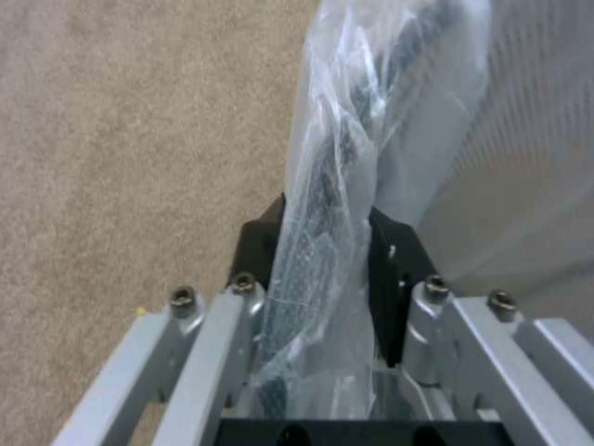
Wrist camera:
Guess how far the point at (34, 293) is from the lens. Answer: Approx. 13.2 in.
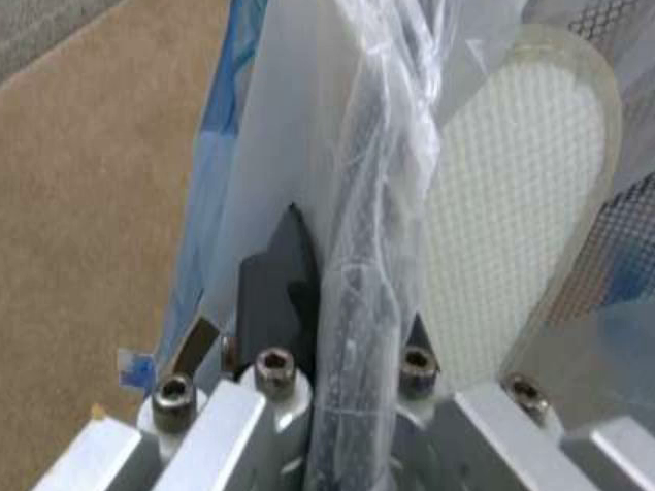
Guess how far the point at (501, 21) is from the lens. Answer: Approx. 5.5 in.
